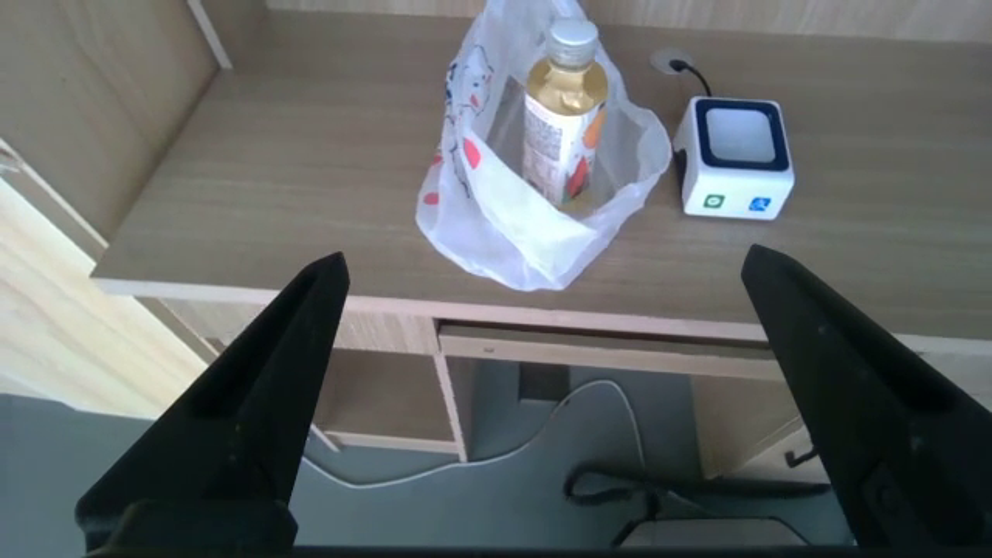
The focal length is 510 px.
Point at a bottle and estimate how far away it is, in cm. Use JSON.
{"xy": [566, 79], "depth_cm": 40.6}
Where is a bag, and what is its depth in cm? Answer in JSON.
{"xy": [490, 223], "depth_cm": 46.3}
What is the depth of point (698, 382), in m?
1.118
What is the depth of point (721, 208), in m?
0.506
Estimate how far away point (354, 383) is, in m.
1.026
